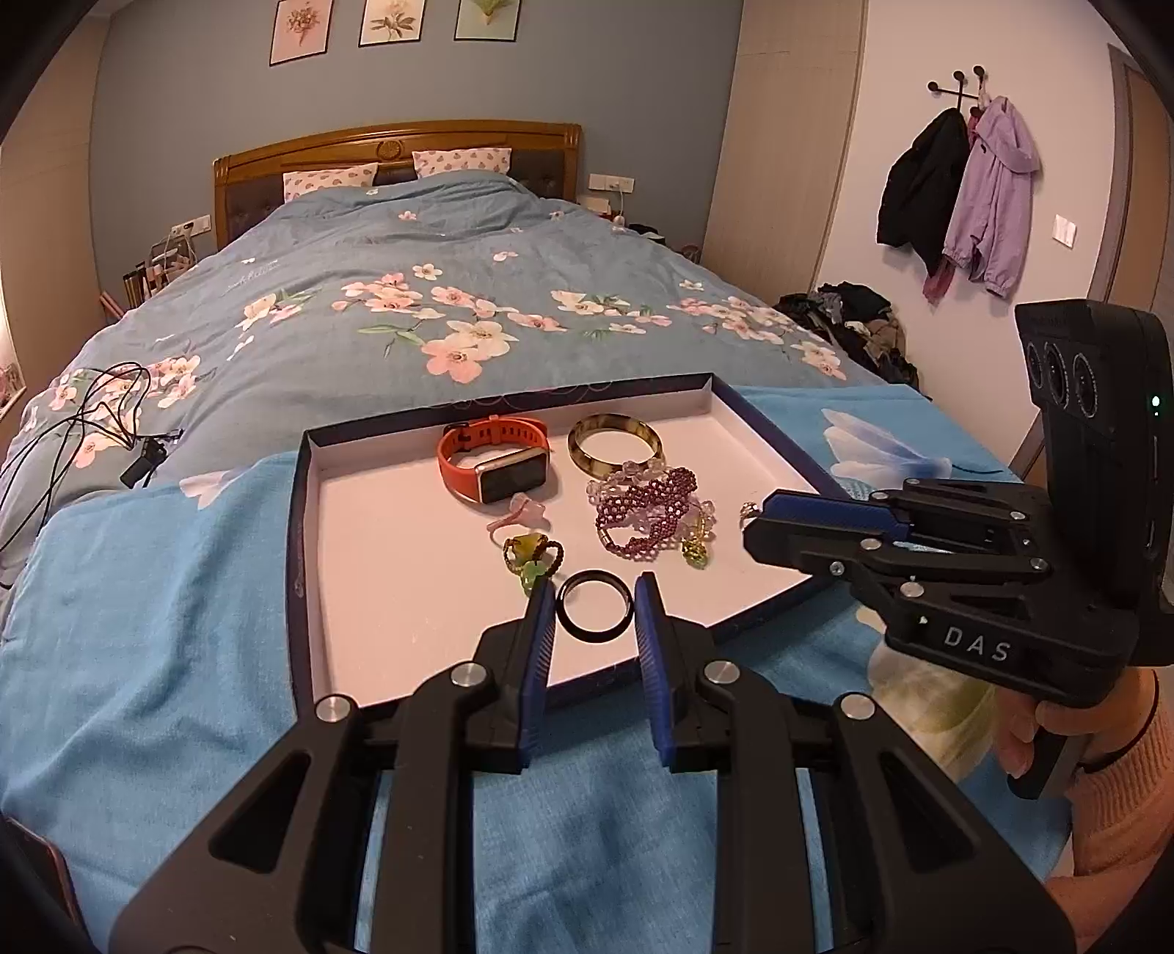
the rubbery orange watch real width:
6.2cm.
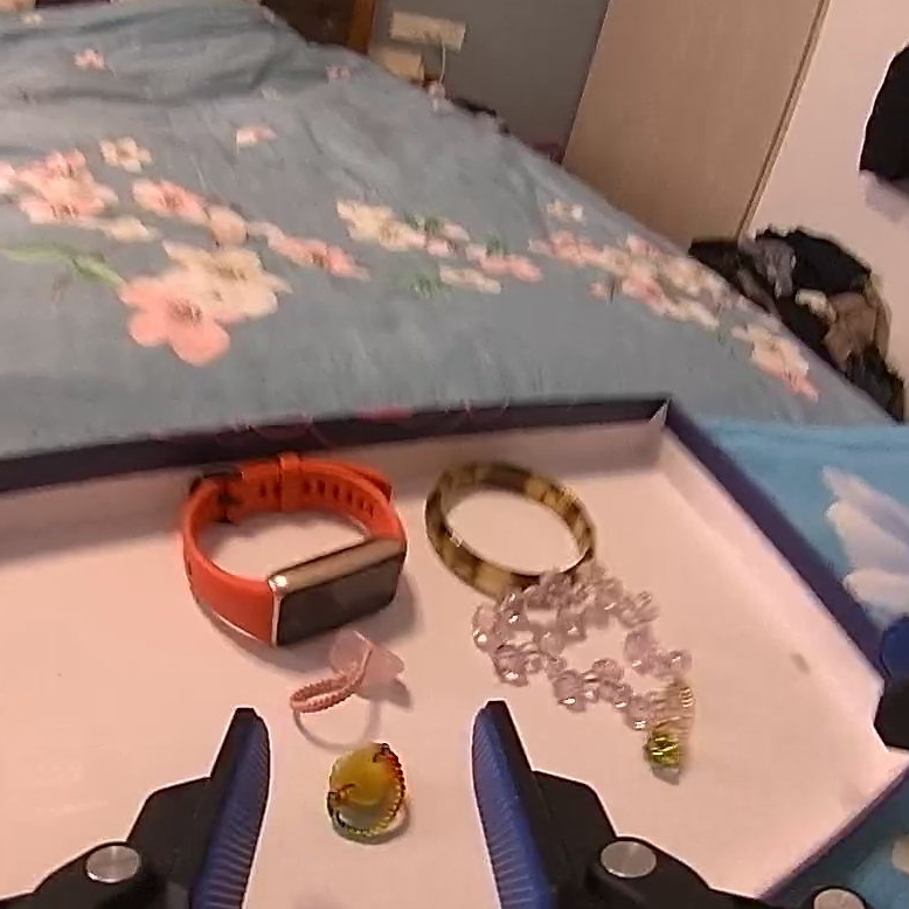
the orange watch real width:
6.5cm.
